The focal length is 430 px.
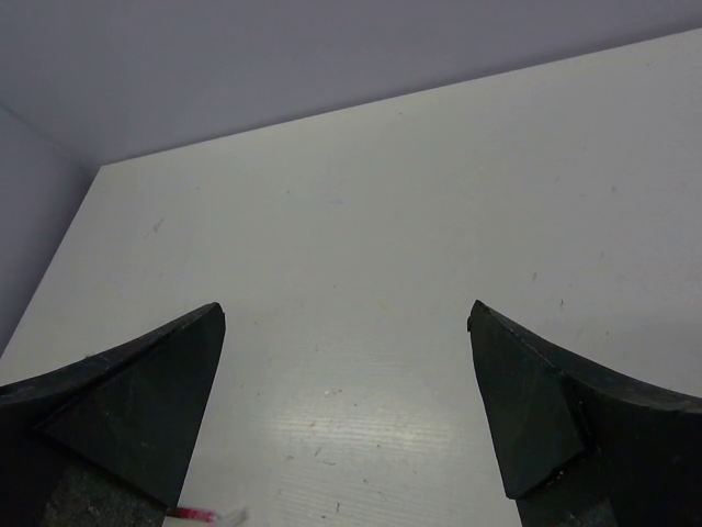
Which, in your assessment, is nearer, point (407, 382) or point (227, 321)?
point (407, 382)

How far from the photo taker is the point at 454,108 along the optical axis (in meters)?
0.560

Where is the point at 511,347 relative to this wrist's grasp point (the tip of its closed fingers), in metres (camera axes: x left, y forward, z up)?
(-0.044, -0.039, -0.004)

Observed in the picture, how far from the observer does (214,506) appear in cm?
42.7

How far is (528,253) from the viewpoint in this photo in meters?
0.425

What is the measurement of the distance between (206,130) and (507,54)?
497 millimetres

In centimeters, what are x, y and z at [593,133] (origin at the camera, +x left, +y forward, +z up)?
(-25.3, 46.1, 13.8)

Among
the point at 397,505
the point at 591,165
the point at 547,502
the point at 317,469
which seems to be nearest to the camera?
the point at 547,502

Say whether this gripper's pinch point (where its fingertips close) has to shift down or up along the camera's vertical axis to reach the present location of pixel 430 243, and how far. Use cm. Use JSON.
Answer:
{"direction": "up", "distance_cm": 3.8}

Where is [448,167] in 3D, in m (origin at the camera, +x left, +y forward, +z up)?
(-0.106, 0.517, 0.113)

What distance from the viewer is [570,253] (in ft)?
1.341

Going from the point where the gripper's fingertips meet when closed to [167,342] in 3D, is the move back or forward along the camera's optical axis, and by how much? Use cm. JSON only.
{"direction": "back", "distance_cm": 4.1}

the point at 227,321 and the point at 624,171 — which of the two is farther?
the point at 227,321

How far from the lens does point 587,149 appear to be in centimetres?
45.4

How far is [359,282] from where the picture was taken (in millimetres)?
487

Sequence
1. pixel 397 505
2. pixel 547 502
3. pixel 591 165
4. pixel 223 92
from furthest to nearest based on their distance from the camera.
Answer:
pixel 223 92 > pixel 591 165 > pixel 397 505 > pixel 547 502

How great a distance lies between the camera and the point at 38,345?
670 millimetres

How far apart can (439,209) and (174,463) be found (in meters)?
0.420

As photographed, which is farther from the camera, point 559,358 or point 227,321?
point 227,321

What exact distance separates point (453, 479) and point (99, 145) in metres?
0.849

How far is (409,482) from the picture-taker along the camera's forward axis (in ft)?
1.207

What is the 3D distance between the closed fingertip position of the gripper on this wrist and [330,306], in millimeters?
341

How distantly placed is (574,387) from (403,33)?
1.815 feet

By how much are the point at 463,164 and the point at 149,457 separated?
18.61 inches

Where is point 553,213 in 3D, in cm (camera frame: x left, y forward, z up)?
(-19.7, 43.5, 4.8)

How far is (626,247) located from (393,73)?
375 mm

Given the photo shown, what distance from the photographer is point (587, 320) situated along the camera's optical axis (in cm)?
37.4
